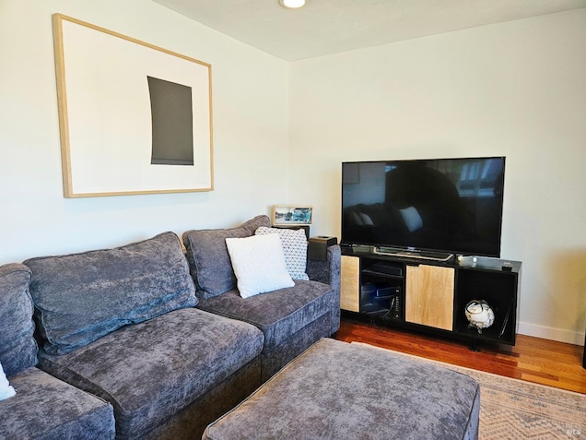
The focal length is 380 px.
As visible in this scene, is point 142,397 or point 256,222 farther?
point 256,222

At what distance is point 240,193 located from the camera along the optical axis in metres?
3.38

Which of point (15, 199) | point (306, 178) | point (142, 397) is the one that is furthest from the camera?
point (306, 178)

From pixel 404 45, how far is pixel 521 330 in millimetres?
2523

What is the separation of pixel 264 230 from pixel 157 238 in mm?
871

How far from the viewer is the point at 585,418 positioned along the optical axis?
1.97 meters

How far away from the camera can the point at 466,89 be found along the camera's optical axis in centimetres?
305

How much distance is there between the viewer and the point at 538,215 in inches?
113

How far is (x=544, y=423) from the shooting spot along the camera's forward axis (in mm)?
1932

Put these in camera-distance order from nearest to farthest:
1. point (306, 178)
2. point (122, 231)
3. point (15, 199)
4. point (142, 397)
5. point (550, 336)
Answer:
point (142, 397)
point (15, 199)
point (122, 231)
point (550, 336)
point (306, 178)

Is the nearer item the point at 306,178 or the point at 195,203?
the point at 195,203

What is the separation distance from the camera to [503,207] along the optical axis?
9.68ft

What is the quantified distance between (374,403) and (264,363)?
36.1 inches

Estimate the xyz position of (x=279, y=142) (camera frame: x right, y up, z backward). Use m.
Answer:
(-0.13, 0.78, -3.87)

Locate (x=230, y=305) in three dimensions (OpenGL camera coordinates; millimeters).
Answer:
(-378, -520, -2332)

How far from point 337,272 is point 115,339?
1.60 m

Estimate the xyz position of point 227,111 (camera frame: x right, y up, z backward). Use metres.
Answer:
(-0.55, 0.90, -3.19)

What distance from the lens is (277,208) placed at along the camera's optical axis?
12.0 ft

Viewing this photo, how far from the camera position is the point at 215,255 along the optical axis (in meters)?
2.55

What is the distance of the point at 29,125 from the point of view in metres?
1.96

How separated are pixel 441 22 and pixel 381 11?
1.75 feet

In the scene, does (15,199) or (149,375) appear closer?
(149,375)

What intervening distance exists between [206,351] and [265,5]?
2.21m
